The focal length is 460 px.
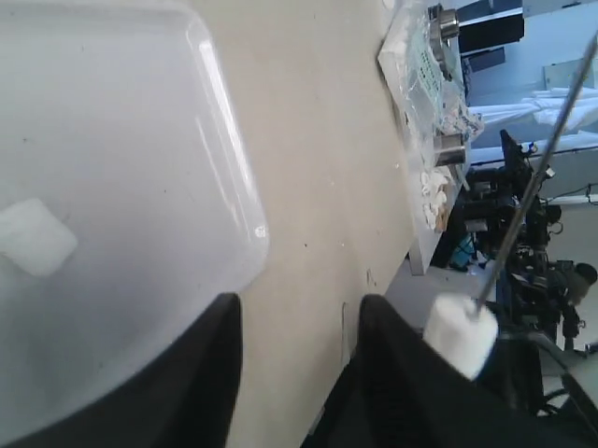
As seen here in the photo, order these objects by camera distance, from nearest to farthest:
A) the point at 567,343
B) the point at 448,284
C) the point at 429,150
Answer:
the point at 429,150 < the point at 448,284 < the point at 567,343

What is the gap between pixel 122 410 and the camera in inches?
2.64

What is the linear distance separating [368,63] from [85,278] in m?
0.608

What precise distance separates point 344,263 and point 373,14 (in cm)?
47.3

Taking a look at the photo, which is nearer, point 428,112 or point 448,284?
point 428,112

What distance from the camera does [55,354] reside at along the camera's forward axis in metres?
0.197

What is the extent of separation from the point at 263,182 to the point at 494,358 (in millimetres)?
311

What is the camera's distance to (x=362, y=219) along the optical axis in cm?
60.1

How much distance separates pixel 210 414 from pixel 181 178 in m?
0.212

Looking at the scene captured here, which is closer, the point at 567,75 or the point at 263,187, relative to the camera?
the point at 263,187

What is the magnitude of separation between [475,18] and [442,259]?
419.1 cm

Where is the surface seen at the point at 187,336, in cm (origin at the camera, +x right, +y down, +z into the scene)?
(-2.2, 2.7, 9.3)

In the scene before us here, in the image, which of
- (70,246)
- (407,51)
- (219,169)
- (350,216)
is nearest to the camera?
(70,246)

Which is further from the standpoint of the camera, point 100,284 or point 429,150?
point 429,150

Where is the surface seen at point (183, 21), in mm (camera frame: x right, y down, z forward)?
(-74, -118, 300)

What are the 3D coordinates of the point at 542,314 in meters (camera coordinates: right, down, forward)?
(1.033, 0.472, 1.963)

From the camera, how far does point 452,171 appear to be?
1208mm

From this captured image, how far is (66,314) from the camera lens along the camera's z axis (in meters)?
0.204

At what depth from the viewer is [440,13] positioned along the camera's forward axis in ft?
3.836

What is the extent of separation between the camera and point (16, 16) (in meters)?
0.199

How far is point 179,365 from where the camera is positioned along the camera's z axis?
82mm

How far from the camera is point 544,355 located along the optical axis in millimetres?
457

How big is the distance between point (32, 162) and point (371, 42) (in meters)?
0.646
